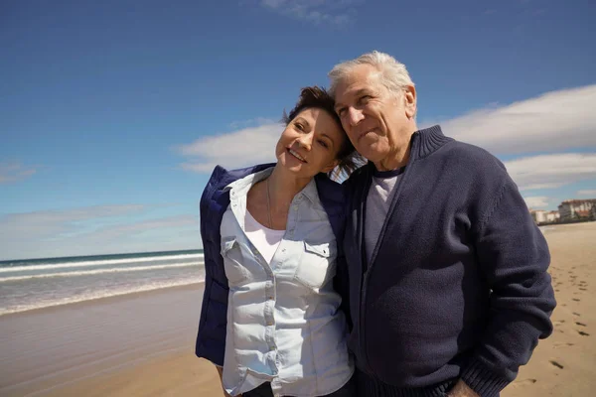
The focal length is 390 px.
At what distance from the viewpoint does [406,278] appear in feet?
5.32

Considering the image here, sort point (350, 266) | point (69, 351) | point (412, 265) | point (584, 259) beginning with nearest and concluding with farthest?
1. point (412, 265)
2. point (350, 266)
3. point (69, 351)
4. point (584, 259)

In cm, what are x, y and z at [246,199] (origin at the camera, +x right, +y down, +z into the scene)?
(-31, 1, 234)

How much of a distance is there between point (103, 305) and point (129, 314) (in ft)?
4.87

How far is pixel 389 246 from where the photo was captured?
5.45 feet

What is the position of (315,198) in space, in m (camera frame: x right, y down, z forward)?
(0.10, 0.00, 2.17)

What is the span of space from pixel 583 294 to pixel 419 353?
6.34 meters

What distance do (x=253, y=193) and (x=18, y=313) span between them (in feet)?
26.5

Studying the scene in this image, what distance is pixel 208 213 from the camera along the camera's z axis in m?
2.33

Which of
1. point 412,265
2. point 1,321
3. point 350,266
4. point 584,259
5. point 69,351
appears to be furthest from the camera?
point 584,259

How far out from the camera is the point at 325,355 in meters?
1.92

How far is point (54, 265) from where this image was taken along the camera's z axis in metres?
29.3

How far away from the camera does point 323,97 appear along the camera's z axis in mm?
2232

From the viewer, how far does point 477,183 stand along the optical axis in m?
1.55

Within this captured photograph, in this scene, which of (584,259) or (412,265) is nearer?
(412,265)

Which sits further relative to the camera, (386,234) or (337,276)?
(337,276)

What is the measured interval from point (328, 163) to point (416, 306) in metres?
1.00

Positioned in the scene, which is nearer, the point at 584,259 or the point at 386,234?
the point at 386,234

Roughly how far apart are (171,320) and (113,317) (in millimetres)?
1205

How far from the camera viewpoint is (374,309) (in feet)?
5.59

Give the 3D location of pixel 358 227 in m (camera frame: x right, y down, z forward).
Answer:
(0.29, 0.14, 1.86)

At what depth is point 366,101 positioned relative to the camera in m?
1.94

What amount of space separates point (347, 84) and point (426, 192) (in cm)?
72
